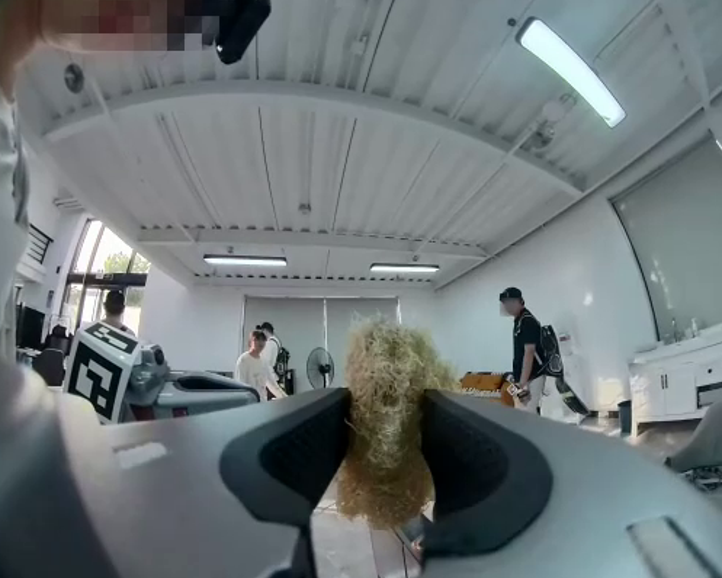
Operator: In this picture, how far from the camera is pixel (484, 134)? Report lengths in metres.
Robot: The z-distance from the camera to pixel (484, 134) is 1.347 metres.
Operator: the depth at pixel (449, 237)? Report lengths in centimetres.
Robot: From the viewpoint of this photo, pixel (449, 237) is 309.1 centimetres away.
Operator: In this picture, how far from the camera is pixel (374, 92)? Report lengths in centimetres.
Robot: Pixel (374, 92) has a depth from the camera of 117.1 centimetres.
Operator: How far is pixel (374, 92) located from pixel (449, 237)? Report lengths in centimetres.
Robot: Pixel (374, 92) and pixel (449, 237) sit about 237.3 centimetres from each other.
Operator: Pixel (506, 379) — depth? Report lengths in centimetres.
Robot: Pixel (506, 379) sits 283.8 centimetres from the camera.
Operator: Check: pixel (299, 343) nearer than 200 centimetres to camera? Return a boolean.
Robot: False
